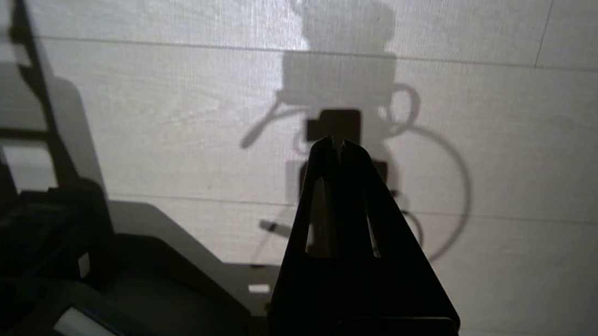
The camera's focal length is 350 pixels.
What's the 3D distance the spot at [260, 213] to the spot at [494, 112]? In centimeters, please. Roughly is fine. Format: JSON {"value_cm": 32}
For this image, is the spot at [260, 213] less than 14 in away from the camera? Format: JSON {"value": false}
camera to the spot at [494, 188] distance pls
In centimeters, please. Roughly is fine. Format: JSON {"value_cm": 44}
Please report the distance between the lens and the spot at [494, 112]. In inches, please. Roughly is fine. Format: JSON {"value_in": 16}
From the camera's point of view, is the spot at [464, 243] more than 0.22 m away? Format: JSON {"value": true}
